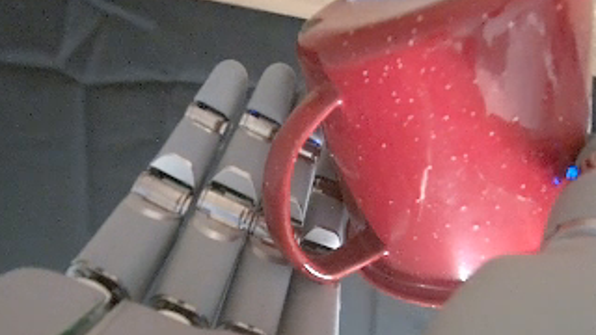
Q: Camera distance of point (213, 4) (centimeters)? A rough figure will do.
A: 53
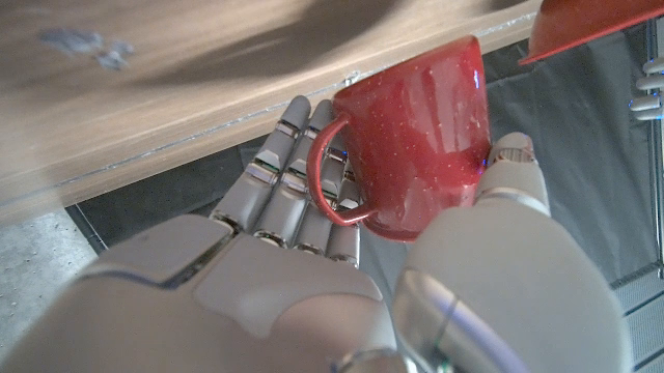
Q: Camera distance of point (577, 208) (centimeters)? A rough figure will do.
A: 72
